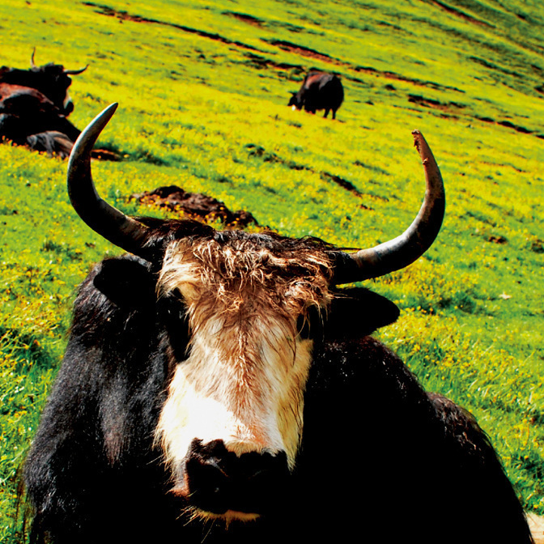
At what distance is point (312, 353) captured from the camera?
392cm

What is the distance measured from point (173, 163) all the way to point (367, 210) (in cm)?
402

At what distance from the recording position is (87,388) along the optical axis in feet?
13.8

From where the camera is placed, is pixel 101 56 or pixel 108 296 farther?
pixel 101 56

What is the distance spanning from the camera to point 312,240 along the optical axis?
4238 mm

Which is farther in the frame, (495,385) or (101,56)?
(101,56)

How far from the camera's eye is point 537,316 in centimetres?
1271

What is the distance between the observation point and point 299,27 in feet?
198

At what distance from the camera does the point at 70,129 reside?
52.1 ft

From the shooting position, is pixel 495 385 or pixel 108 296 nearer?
pixel 108 296

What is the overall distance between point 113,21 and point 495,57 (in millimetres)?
45666

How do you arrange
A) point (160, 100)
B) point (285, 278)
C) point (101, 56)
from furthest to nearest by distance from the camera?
point (101, 56)
point (160, 100)
point (285, 278)

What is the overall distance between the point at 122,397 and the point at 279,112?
25391 millimetres

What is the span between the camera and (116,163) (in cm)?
1461

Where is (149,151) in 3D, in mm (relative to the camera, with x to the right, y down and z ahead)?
(-2480, -2412, 16092)

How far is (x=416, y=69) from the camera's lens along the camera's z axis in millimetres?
58353

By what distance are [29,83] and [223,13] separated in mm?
43072

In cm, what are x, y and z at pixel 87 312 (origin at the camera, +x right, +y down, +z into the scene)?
(-107, 24, 454)

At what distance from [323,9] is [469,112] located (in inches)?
1036

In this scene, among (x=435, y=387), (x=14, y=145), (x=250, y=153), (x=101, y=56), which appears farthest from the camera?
(x=101, y=56)

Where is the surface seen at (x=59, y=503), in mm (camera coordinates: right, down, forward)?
(-1074, 1172, 3899)

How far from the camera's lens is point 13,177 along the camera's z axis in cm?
1195

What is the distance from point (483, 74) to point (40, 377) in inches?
2634
